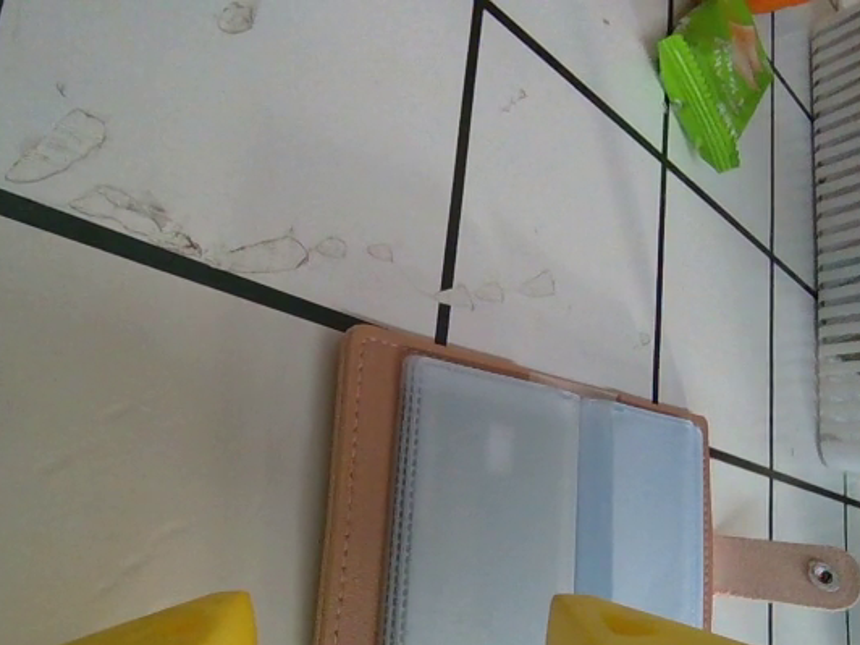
Which word, left or right, makes 'the green packet at 716,73 is not to the ___ of the gripper' true from the camera's view?
Answer: left
If the robot shifts sideways to the camera's left, does it go toward or away from the green packet at 716,73?
Answer: away from
